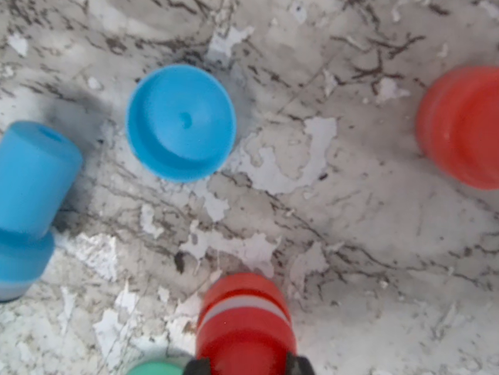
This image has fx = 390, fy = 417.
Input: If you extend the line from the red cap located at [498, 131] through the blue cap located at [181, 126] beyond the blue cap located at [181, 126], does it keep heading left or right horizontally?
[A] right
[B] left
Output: B
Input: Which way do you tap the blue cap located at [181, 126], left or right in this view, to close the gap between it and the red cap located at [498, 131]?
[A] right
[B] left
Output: A
